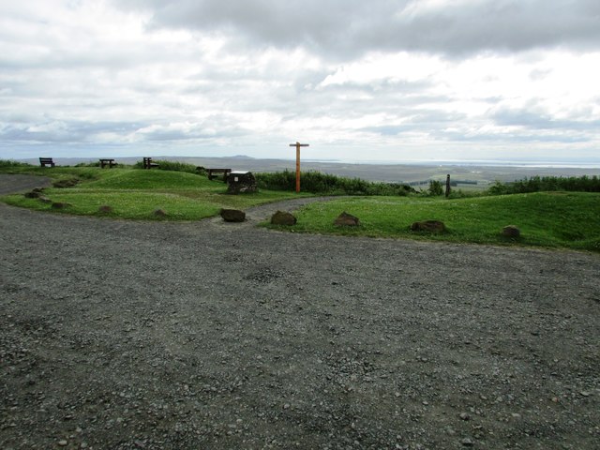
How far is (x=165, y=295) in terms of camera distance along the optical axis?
7.93 m

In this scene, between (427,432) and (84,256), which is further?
(84,256)

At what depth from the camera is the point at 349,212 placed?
1867cm

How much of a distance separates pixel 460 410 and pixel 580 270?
802 centimetres

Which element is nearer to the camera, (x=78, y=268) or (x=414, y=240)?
(x=78, y=268)

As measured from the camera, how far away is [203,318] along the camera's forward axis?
693 cm

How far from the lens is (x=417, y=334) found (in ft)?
21.1

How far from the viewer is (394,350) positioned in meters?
5.89

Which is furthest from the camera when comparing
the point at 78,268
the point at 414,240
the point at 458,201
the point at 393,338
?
the point at 458,201

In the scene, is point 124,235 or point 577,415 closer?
point 577,415

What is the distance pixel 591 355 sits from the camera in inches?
231

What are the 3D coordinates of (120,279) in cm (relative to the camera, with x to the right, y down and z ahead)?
(-419, 128, 887)

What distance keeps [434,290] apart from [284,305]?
3.48 m

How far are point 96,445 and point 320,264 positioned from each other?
710cm

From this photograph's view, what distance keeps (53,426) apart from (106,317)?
276cm

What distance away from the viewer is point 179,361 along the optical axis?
5516 millimetres

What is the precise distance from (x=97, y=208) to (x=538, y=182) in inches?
1123

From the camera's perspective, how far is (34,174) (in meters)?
39.0

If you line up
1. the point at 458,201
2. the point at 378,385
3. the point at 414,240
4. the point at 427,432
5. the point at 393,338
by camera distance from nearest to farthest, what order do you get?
the point at 427,432, the point at 378,385, the point at 393,338, the point at 414,240, the point at 458,201

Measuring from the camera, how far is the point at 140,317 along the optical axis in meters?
6.88

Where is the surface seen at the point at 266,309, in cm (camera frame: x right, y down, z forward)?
(-64, 164, 734)

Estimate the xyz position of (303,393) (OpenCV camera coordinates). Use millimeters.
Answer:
(42, 2154, 4859)

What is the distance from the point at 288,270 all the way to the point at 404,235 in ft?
19.7
